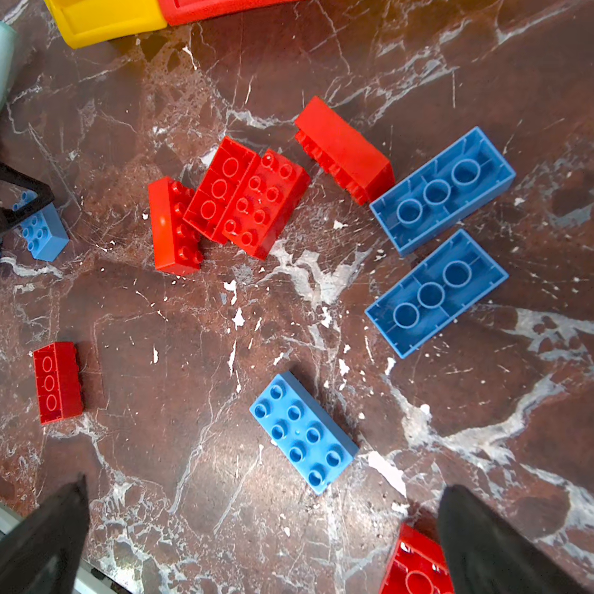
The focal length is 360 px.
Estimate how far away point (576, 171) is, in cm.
18.5
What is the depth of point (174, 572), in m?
0.273
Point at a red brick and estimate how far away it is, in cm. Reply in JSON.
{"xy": [417, 575], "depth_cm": 18.5}
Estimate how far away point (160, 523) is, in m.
0.282
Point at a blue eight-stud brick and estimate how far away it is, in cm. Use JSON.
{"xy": [304, 432], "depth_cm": 21.7}
